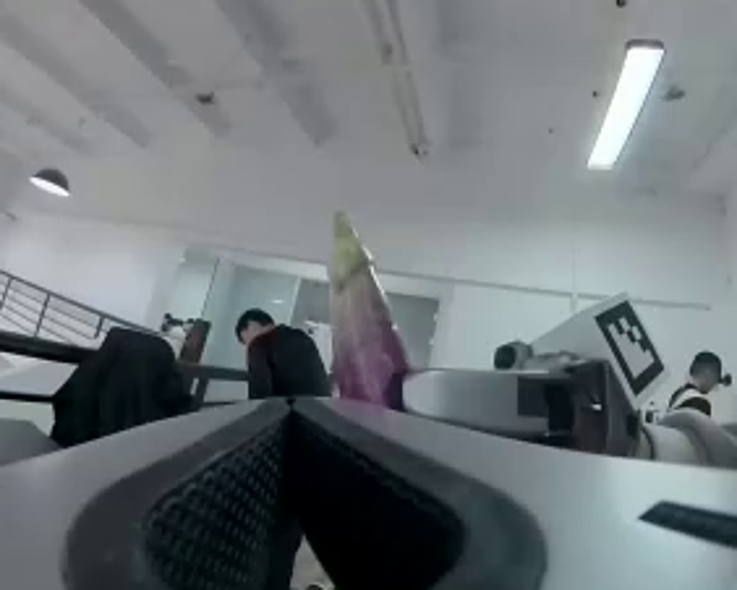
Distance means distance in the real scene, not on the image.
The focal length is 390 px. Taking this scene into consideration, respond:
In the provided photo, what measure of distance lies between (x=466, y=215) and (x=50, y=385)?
3869mm

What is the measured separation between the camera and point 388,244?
3.99 metres

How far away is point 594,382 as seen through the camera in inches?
8.45

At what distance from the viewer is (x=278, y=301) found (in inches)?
225.87

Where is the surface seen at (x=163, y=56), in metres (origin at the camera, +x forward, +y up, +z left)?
(3.177, 2.406, 2.056)

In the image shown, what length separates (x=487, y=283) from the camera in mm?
3655

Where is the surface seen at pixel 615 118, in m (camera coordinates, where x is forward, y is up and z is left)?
(2.039, 0.944, -1.480)

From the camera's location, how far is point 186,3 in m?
2.49

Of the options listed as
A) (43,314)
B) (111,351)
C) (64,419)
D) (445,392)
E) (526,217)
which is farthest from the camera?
(43,314)

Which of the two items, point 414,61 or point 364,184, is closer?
point 414,61

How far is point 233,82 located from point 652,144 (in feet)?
12.74

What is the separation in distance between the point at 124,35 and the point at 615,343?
4.20m

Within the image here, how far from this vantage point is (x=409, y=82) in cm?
271.1

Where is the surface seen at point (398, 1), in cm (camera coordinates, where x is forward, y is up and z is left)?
(198.7, 174.3, -24.9)

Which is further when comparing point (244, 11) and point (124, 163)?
point (124, 163)

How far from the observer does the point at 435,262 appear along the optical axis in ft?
12.59

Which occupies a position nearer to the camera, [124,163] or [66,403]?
[66,403]

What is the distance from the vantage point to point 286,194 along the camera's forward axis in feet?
14.30

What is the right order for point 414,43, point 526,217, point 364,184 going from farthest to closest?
point 364,184 → point 526,217 → point 414,43

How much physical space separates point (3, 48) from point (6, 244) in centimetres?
414.4

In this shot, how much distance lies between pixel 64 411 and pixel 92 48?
3.82m

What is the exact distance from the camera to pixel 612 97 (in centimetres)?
188.0

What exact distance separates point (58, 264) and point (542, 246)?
648.5 cm
